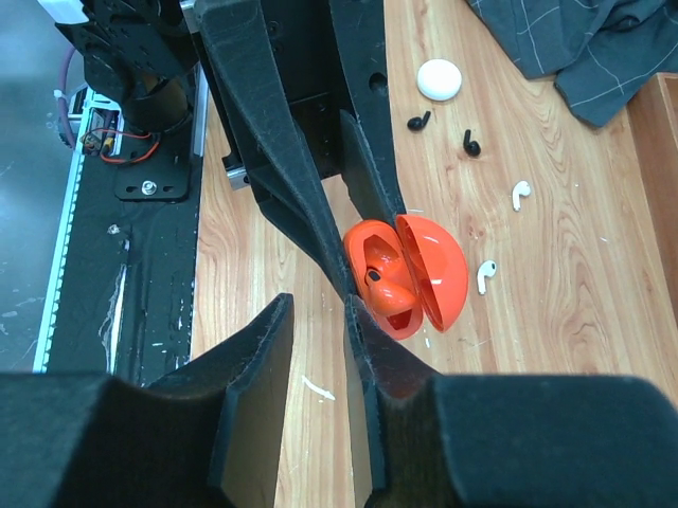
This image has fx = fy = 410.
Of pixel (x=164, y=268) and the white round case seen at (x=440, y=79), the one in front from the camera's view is pixel (x=164, y=268).
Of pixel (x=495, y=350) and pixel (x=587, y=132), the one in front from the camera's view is pixel (x=495, y=350).
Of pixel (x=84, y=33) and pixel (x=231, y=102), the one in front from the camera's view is pixel (x=231, y=102).
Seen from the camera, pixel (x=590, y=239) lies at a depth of 41.9 cm.
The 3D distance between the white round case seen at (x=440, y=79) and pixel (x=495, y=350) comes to 29.4 cm.
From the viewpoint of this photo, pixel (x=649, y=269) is 41.2 cm away.
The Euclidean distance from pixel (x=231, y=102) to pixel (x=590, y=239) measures 39.9 cm.
